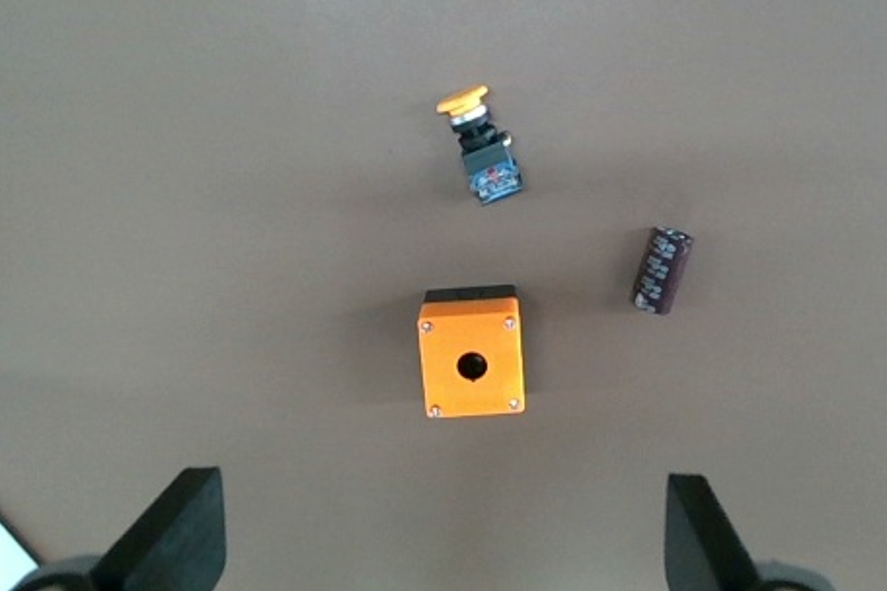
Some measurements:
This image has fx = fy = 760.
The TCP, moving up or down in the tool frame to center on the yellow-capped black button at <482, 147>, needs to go 6.6 centimetres up.
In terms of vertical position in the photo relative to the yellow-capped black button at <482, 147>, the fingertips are further down.
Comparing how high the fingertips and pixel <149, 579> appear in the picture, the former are higher.
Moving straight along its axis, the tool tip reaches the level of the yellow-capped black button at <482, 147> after 38.8 centimetres.
